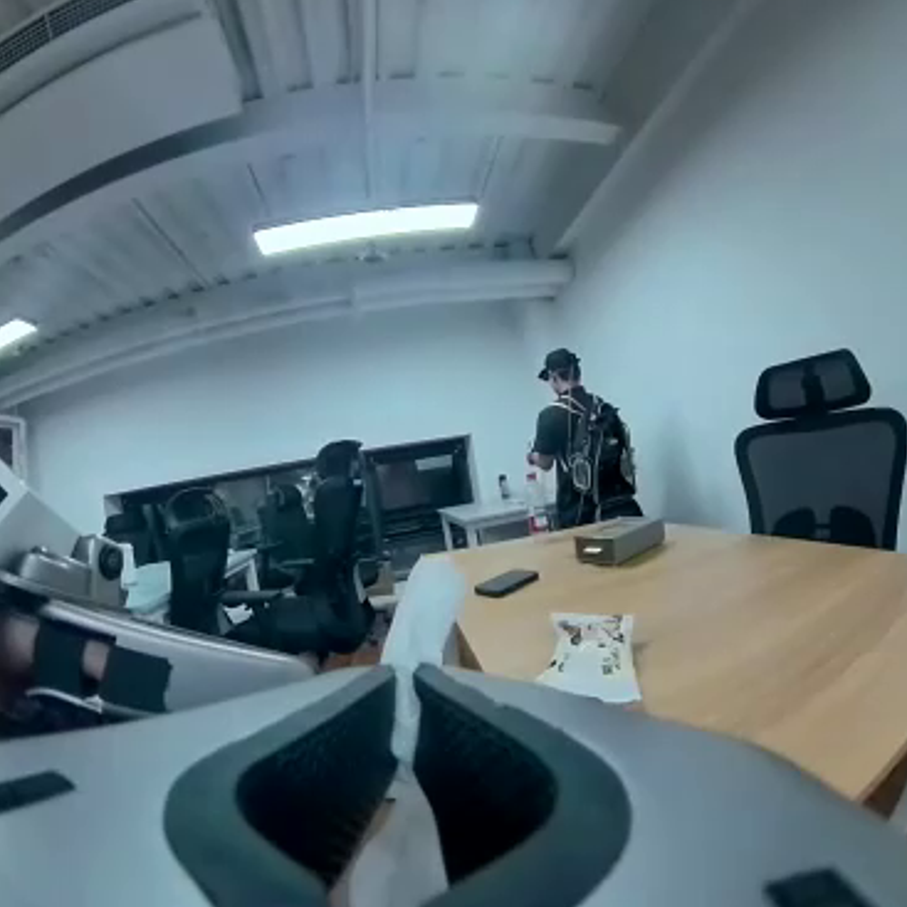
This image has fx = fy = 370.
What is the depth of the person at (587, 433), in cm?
186.1
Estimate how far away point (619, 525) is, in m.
0.894
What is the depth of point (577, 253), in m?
2.350
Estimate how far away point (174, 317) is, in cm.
248.4
